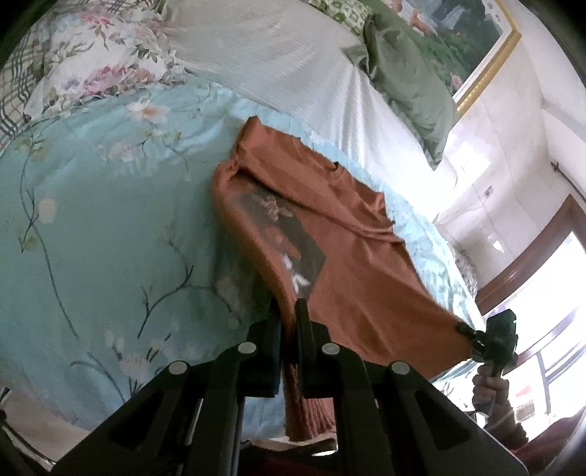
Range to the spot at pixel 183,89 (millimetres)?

About 397 millimeters.

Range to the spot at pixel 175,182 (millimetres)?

About 256 millimeters.

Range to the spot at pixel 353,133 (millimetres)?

About 662 millimeters.

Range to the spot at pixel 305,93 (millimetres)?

About 548 millimeters.

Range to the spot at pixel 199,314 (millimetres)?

About 177 millimeters.

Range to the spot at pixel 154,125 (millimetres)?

About 293 millimeters.

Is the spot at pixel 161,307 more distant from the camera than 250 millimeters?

No.

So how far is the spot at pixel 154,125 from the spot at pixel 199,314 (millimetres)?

About 324 millimeters.

